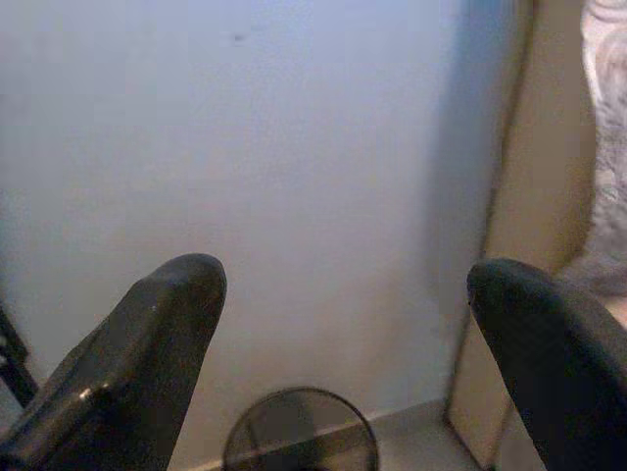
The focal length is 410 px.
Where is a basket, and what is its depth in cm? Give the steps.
Location: (299, 431)
Endpoints: (232, 428), (370, 428)
Span in pixels = 370 - 232 = 138 px
Real span ≈ 26.8 cm
Depth = focal length × real span / span in pixels = 410 × 26.8 / 138 = 79.6 cm
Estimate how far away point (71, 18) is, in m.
0.385
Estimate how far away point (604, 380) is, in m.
0.061
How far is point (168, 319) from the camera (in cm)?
7.0
